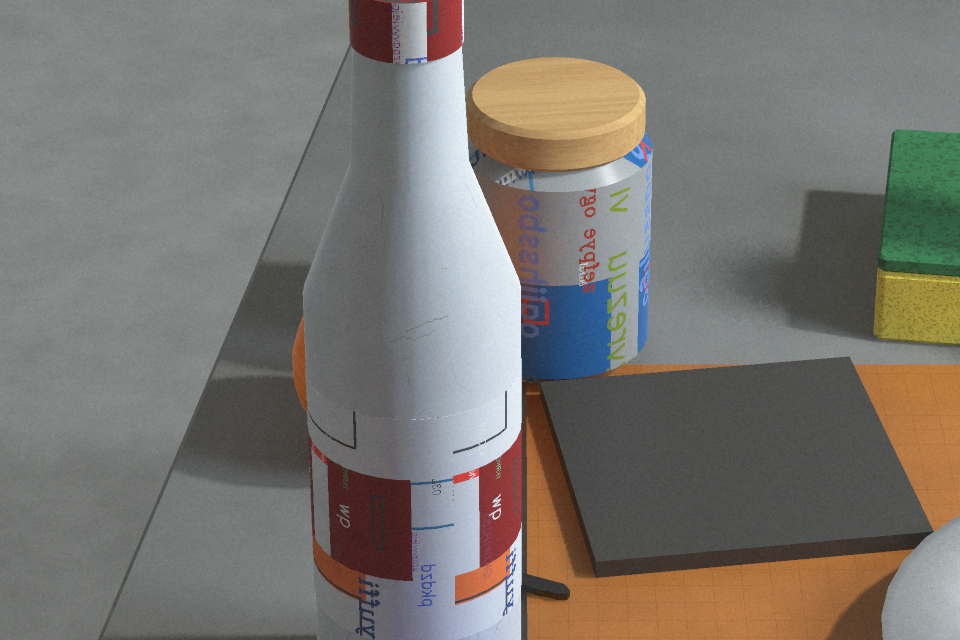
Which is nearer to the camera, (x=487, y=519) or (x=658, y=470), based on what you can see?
(x=487, y=519)

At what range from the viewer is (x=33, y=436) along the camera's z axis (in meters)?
2.634

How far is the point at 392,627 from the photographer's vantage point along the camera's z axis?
2.880ft

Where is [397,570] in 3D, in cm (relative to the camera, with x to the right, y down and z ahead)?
(-2.3, 7.0, 86.8)

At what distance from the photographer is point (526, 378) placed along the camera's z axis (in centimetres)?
106.8

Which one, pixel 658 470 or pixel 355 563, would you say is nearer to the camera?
pixel 355 563

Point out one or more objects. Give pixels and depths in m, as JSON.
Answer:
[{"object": "jar", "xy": [568, 207], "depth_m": 1.031}]

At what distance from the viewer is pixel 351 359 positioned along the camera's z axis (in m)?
0.838

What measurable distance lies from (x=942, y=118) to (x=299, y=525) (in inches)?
14.82

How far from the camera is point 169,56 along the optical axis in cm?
327.1

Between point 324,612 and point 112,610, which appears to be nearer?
point 324,612

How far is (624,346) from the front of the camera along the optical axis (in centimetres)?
107.0

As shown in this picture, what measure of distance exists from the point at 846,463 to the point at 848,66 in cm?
31.5

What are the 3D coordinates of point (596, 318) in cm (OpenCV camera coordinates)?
(3.9, -0.1, 105.6)

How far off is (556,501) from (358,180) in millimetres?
213

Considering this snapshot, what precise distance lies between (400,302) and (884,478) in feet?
0.798

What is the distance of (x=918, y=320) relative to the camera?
1.092 m

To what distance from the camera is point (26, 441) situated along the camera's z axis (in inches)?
103.44
